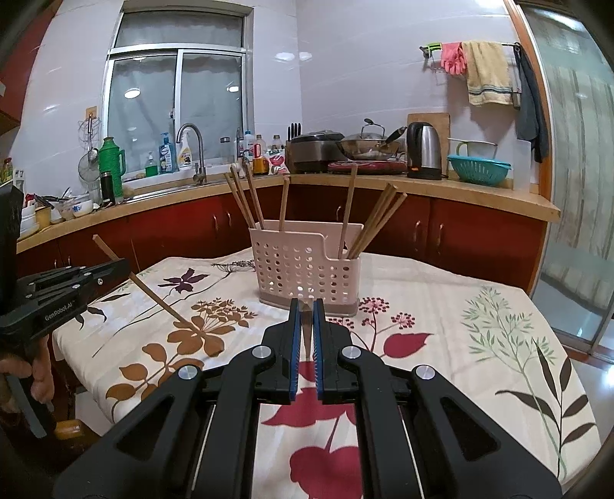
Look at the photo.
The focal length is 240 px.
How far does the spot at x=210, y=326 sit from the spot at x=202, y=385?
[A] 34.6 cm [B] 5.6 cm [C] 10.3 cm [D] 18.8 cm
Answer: A
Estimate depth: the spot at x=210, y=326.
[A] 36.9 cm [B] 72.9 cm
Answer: A
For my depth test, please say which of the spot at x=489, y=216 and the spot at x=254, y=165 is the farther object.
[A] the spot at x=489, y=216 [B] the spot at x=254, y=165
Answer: B
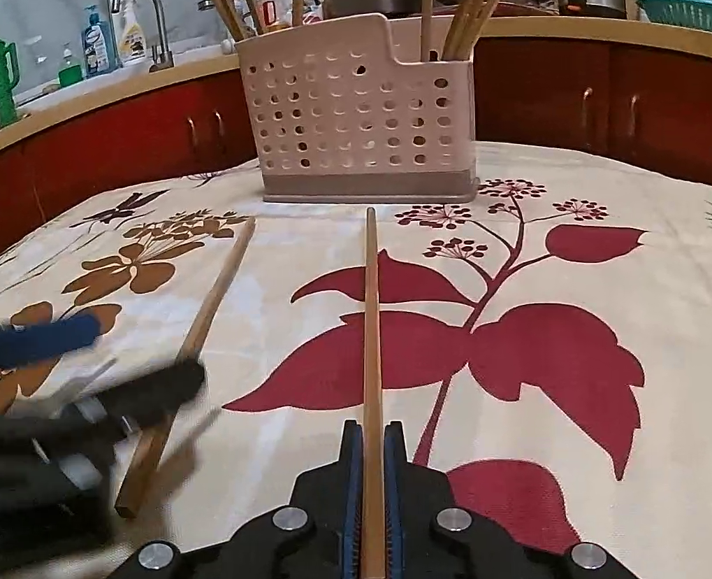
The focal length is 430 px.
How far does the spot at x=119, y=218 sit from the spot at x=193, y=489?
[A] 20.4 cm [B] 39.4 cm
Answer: B
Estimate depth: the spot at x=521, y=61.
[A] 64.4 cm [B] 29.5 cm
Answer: A
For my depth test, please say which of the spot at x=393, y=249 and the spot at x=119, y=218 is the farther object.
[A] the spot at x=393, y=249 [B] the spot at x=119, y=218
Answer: B
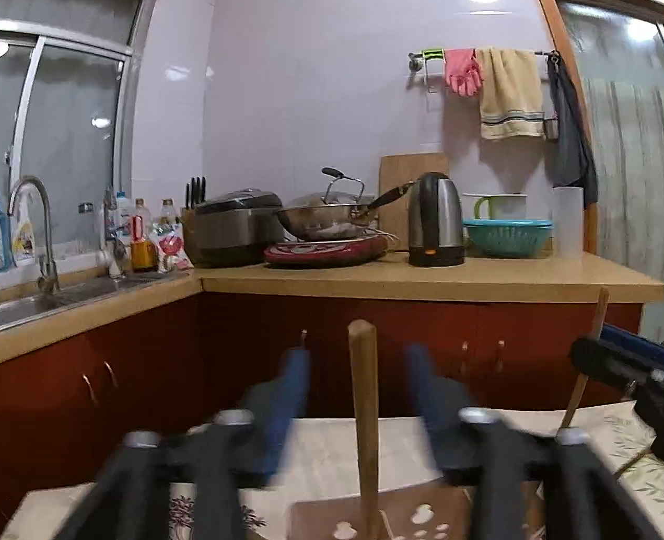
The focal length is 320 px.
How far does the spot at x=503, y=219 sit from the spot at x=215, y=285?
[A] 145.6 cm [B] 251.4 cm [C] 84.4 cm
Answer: C
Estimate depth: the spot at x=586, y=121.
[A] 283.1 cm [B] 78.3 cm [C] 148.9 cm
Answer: B
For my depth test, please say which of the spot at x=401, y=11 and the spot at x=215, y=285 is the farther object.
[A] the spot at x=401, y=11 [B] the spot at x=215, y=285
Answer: A
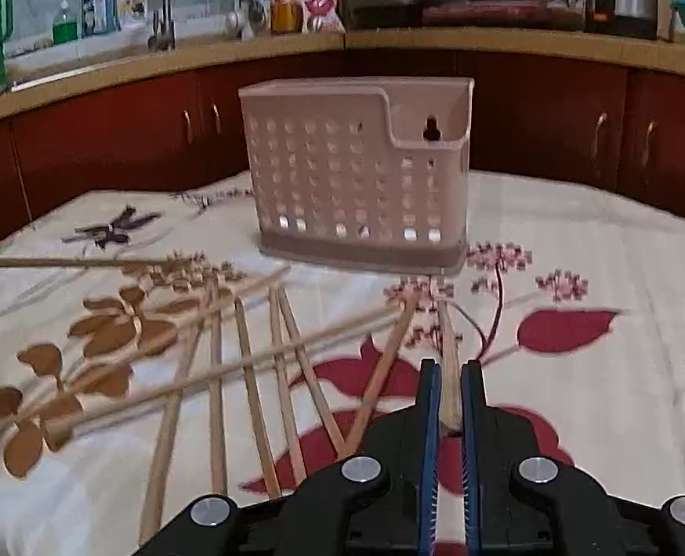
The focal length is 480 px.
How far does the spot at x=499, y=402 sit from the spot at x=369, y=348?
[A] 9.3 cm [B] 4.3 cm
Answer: A
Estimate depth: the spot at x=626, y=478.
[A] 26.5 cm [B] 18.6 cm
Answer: B
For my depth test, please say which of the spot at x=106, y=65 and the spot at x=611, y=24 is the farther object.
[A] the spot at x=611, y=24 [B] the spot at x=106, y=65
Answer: B
